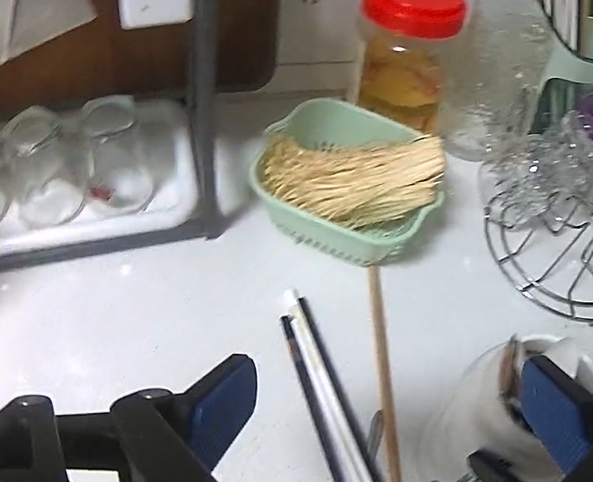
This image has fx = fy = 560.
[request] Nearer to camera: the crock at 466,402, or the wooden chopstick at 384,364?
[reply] The crock
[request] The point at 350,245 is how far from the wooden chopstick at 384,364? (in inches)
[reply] 3.6 in
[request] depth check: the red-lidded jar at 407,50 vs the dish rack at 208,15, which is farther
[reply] The red-lidded jar
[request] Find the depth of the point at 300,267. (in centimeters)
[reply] 45.4 cm
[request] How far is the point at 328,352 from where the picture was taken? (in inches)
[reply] 16.2 in
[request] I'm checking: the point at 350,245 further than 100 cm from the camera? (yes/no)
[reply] No
